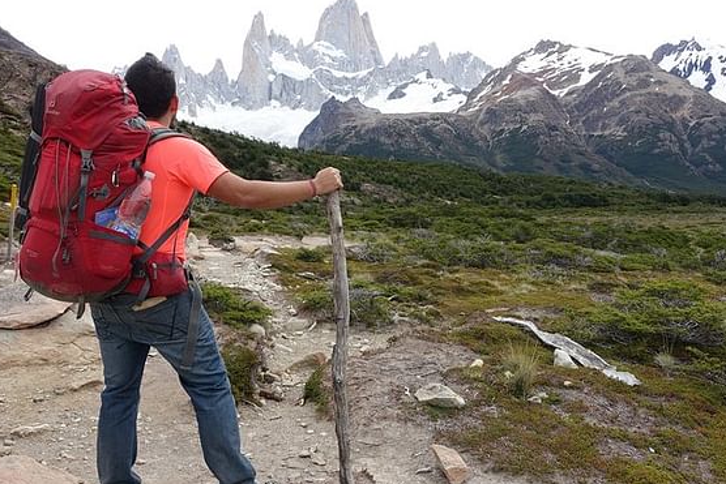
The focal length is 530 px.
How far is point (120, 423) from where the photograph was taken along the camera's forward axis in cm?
353

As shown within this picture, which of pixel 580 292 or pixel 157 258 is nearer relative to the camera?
pixel 157 258

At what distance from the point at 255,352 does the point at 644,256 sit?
814 inches

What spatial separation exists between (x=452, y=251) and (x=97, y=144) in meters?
18.5

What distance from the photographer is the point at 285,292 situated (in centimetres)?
1226

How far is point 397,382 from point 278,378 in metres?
1.72

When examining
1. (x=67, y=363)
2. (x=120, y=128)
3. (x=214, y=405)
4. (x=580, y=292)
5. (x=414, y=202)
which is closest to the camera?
(x=120, y=128)

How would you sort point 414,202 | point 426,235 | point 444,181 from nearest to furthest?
point 426,235 < point 414,202 < point 444,181

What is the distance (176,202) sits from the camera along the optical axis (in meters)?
3.13

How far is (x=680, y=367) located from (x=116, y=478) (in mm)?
7676

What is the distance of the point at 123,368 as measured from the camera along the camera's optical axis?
11.4ft

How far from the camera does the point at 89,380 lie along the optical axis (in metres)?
6.26

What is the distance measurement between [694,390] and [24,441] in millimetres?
7834

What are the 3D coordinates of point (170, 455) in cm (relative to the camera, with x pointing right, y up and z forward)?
(-187, -208, 507)

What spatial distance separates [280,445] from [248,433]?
472 millimetres

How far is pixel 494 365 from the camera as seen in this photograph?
7269 mm

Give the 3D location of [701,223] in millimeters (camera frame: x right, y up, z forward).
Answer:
(30617, 1628, 49175)

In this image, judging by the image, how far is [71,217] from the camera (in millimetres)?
2818

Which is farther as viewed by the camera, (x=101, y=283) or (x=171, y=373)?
(x=171, y=373)

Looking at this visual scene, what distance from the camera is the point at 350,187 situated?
60.4 metres

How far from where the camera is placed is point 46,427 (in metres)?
5.23

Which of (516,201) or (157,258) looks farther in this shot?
(516,201)

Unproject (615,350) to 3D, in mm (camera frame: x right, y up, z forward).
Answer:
(4241, -1825, 9043)
